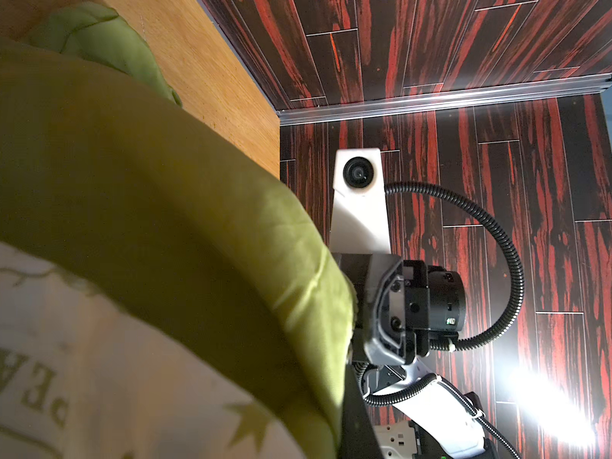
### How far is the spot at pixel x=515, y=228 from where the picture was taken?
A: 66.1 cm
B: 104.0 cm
A

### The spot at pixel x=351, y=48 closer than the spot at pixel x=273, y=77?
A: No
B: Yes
B

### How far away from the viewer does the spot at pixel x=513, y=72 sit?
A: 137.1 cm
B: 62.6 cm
B

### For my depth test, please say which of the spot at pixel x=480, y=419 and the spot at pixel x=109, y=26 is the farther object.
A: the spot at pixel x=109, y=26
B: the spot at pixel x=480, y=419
B

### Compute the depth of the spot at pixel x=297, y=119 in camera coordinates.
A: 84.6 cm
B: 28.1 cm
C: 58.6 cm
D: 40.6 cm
A

